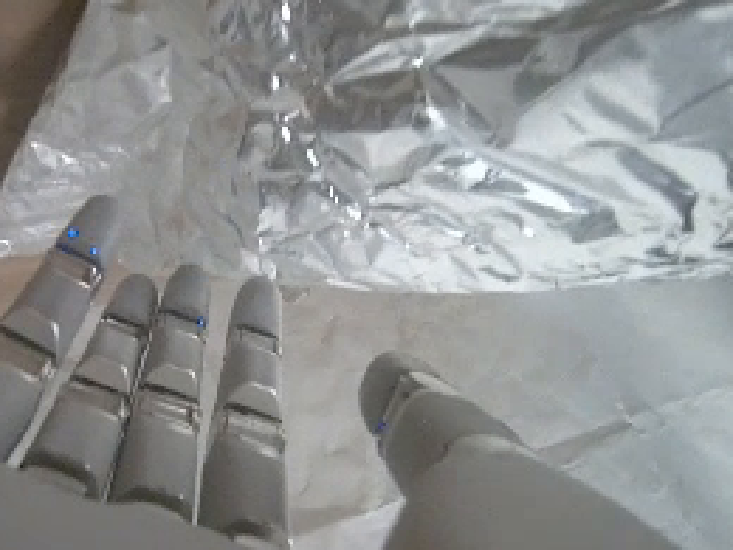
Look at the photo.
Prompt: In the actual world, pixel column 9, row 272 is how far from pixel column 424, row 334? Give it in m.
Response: 0.404 meters

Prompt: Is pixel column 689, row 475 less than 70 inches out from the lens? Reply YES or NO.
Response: YES

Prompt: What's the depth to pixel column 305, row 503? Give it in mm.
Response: 550 millimeters

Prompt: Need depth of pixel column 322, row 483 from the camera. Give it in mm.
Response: 564 millimeters

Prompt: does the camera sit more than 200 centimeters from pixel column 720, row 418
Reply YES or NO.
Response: NO

